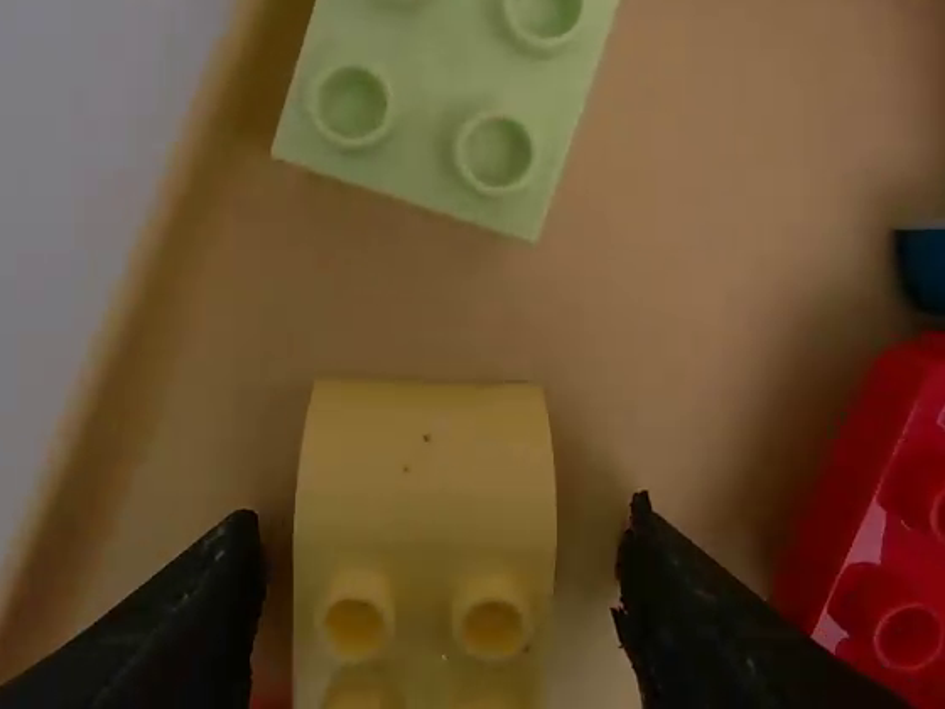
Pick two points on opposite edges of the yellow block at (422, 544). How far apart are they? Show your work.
True size ~ 3.1 cm
Endpoints: (294, 543), (555, 546)
Apparent size = sqrt((555 - 294)**2 + (546 - 543)**2) = 261 px
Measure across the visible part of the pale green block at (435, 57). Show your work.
True size ~ 3.2 cm
Endpoints: (311, 16), (585, 107)
Apparent size = sqrt((585 - 311)**2 + (107 - 16)**2) = 289 px
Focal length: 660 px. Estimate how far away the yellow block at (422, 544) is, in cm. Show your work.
Depth = focal length * true size / apparent size = 660 * 3.1 / 261 = 7.8 cm
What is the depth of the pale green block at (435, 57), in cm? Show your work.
Depth = focal length * true size / apparent size = 660 * 3.2 / 289 = 7.3 cm
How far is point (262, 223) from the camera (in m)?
0.09
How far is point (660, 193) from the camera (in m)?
0.09
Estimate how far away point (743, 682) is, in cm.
6.0
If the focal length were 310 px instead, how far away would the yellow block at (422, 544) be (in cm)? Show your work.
Depth = focal length * true size / apparent size = 310 * 3.1 / 261 = 3.7 cm
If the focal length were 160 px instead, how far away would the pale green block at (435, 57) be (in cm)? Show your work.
Depth = focal length * true size / apparent size = 160 * 3.2 / 289 = 1.8 cm
